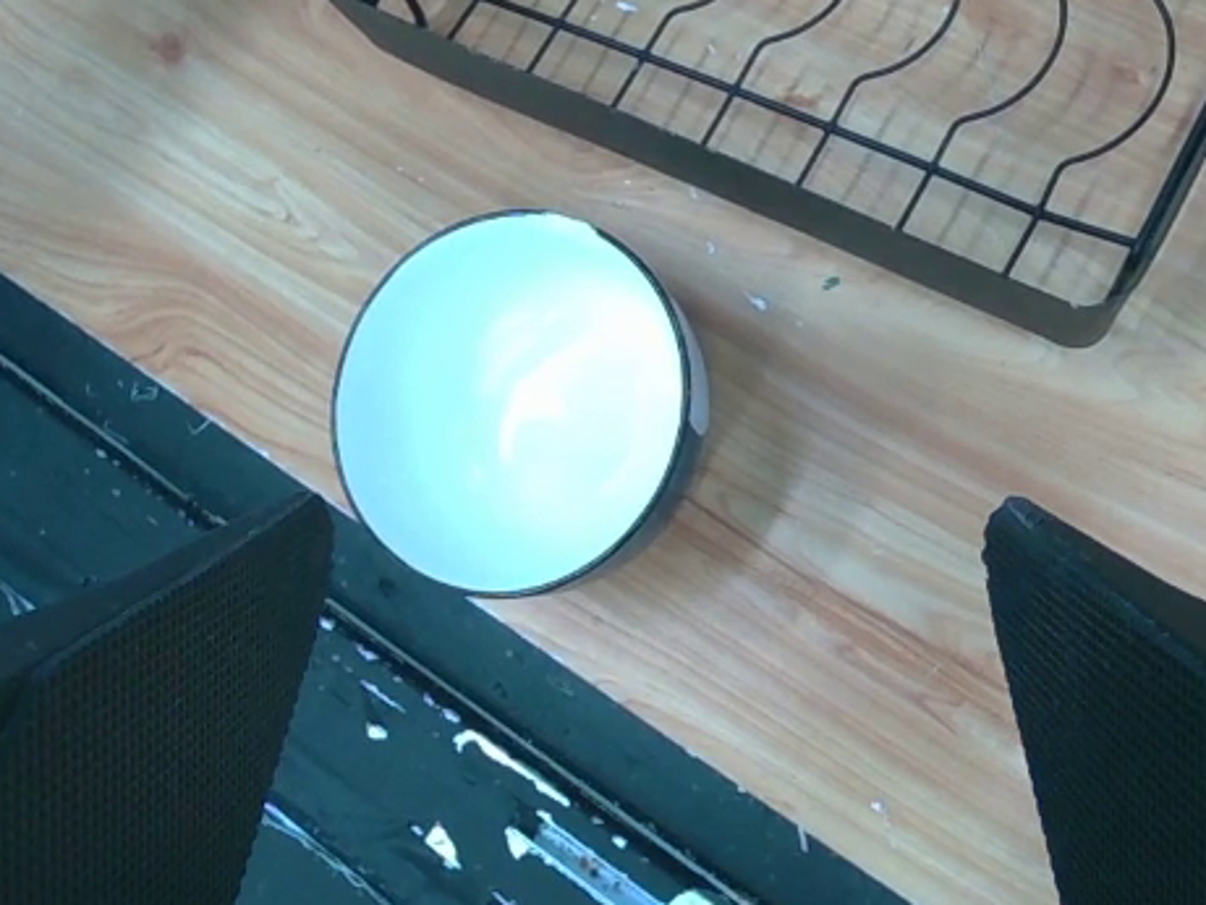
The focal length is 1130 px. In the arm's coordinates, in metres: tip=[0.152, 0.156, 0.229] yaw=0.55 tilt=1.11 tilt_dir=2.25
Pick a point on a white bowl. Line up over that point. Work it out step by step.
White bowl: pixel (519, 404)
Spot straight below the gripper: (849, 584)
Gap right in the image ≈ -0.102 m
Gap up in the image ≈ 0.057 m
Image right, in the arm's axes = (cos(yaw), sin(yaw)) = (cos(0.55), sin(0.55)) = (0.853, 0.523)
Image up, in the arm's axes = (-sin(yaw), cos(yaw)) = (-0.523, 0.853)
Move = gap right × image right + gap up × image up = -0.102 × (0.853, 0.523) + 0.057 × (-0.523, 0.853) = (-0.117, -0.005) m
New position = tip + move = (0.152, 0.156) + (-0.117, -0.005) = (0.035, 0.151) m
Length of the move = √((-0.117)² + (-0.005)²) = 0.117 m
Lined up already (within 0.02 m)? 0.117 ≥ 0.02, so no
